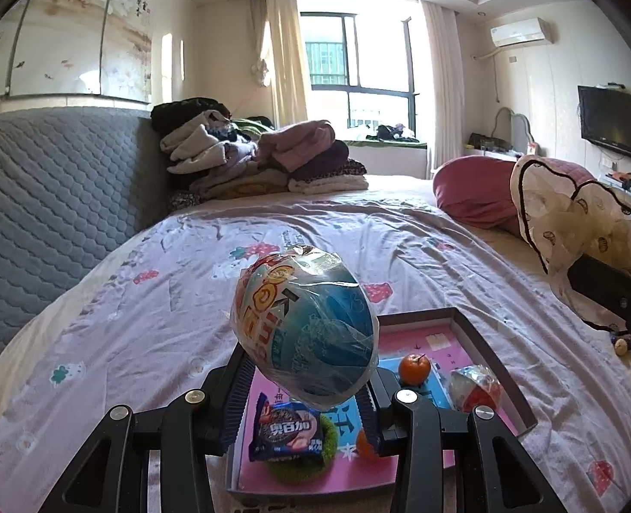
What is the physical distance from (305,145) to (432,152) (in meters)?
2.13

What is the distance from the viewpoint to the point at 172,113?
1093 millimetres

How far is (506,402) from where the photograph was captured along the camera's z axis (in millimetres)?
210

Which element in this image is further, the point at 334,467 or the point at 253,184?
the point at 253,184

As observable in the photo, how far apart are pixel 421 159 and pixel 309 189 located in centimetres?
220.3

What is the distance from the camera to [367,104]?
3.09 m

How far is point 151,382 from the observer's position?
26.4 cm

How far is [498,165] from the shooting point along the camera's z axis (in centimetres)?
70.9

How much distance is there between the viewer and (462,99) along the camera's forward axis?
233.6 centimetres

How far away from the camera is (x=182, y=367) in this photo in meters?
0.29

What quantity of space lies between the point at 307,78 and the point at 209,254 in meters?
2.37

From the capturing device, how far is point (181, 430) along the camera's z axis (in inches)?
2.20

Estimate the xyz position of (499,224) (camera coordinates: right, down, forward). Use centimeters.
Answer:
(61.2, -11.9, 73.1)

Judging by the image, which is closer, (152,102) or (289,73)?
(152,102)

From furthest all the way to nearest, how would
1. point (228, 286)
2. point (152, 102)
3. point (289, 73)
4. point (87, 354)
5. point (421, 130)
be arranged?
point (421, 130) > point (289, 73) > point (152, 102) > point (228, 286) > point (87, 354)

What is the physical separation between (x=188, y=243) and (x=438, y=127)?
287.3 cm

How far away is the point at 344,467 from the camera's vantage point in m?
0.18

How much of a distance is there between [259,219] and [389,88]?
3.29 meters

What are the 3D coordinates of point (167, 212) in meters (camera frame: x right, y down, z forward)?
(-0.704, -0.222, 1.122)

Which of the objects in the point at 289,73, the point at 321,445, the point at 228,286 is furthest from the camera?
the point at 289,73

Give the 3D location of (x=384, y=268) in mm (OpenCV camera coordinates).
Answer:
(141, 23, 529)

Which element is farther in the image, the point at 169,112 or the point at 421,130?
the point at 421,130

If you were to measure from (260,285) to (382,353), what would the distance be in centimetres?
28.5
